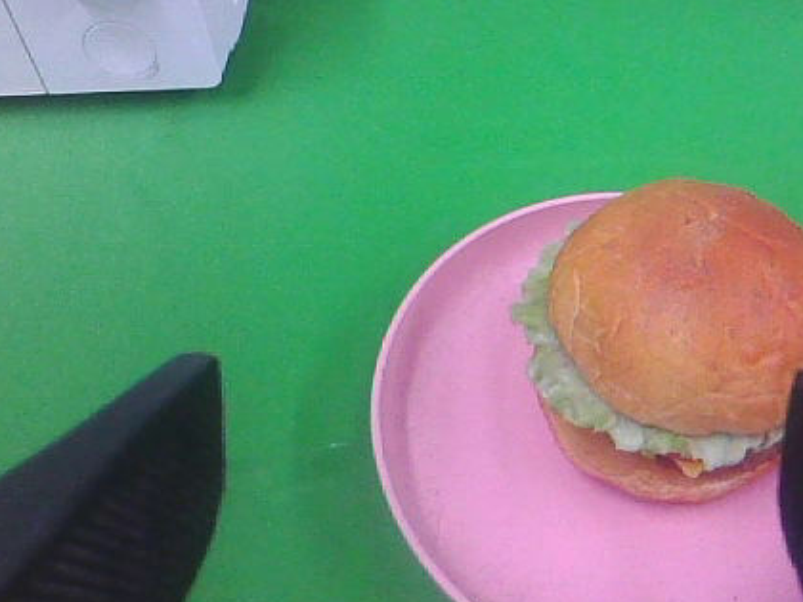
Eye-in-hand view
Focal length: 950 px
In the camera's picture, would you move the gripper up or down to point at the pink plate at (x=475, y=520)?
That's a move down.
how far r the fingers from the burger at (x=689, y=339)
In mm, please.
201 millimeters.
After going 100 millimeters forward, am I still short of the pink plate at (x=475, y=520)?
yes
Give the lateral move that would center the gripper on the pink plate at (x=475, y=520). In mm, please.
It's 11 millimeters left.
